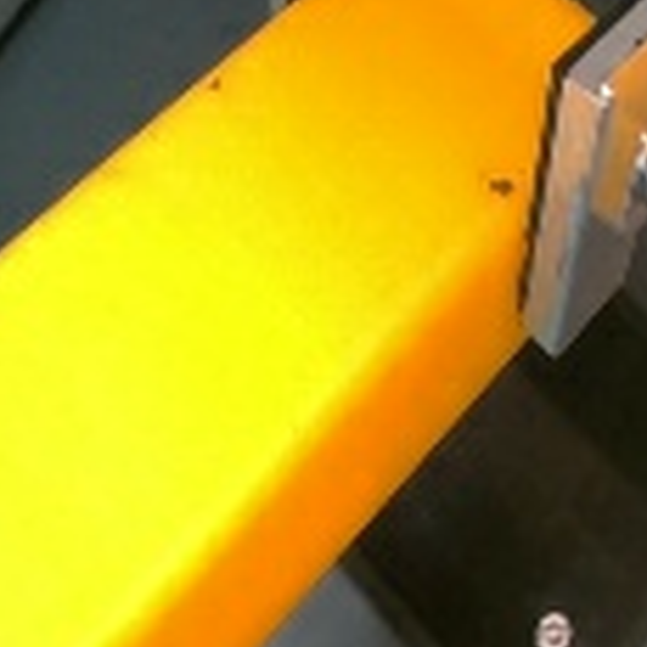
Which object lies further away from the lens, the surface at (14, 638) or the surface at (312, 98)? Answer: Between the surface at (14, 638) and the surface at (312, 98), the object deeper in the scene is the surface at (312, 98).
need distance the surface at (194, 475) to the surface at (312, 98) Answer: The vector from the surface at (194, 475) to the surface at (312, 98) has a length of 5.1 cm.
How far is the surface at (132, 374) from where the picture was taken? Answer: Measured from the camera, the surface at (132, 374) is 12.0 cm away.
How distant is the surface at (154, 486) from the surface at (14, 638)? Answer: The estimated distance from the surface at (154, 486) to the surface at (14, 638) is 2.1 cm.
